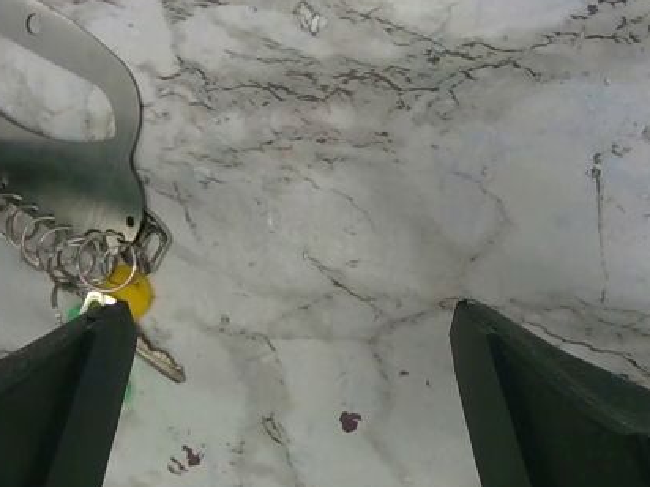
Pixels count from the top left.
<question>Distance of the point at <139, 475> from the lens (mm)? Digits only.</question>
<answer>278</answer>
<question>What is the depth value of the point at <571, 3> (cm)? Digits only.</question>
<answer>16.9</answer>
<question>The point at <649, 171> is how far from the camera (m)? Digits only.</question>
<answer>0.171</answer>
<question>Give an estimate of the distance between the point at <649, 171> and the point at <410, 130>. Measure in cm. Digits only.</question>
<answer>6.8</answer>
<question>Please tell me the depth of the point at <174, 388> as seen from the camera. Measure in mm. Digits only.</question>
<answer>257</answer>
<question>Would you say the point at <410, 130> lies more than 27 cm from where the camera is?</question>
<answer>no</answer>
